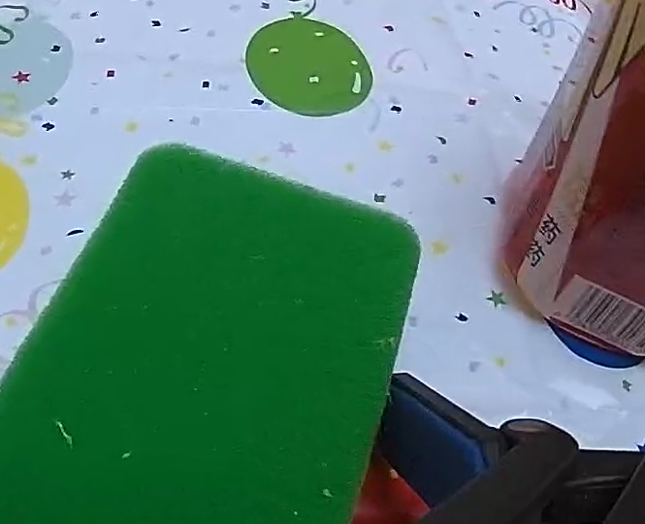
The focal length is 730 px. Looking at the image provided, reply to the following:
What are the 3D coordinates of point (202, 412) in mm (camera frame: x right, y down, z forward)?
(-21, 27, 129)

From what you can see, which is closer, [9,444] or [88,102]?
[9,444]

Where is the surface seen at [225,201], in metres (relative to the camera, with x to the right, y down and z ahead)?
(-0.021, -0.013, 0.159)

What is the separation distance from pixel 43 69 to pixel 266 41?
0.08 meters

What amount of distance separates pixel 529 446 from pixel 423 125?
15.0 cm

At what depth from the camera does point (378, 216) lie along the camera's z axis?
0.544ft

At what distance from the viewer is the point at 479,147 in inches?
9.11

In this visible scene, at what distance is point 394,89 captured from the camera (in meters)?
0.24

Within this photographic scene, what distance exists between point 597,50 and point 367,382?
90mm

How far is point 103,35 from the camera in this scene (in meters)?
0.23

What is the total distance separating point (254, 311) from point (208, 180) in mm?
36

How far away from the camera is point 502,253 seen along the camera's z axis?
20.4 cm

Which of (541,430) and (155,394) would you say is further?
(155,394)

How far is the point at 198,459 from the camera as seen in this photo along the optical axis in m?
0.12

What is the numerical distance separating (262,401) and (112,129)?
112 mm

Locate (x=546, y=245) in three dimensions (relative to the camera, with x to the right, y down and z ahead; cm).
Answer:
(5.8, -0.4, 18.0)

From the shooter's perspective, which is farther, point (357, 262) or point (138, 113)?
point (138, 113)

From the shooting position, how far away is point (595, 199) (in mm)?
163

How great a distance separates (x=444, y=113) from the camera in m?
0.24

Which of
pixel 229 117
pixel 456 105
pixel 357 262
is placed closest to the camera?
pixel 357 262

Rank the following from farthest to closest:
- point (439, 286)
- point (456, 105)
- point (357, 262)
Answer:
point (456, 105), point (439, 286), point (357, 262)

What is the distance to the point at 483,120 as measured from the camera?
0.788ft

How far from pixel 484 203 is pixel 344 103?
0.182 feet
